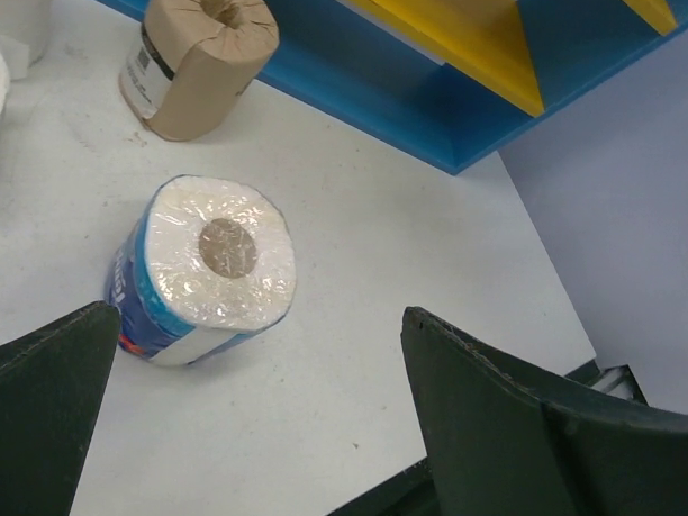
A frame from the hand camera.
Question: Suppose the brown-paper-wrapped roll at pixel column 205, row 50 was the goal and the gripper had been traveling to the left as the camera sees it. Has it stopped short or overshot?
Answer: stopped short

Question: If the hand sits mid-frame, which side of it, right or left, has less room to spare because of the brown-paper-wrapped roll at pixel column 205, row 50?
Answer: left

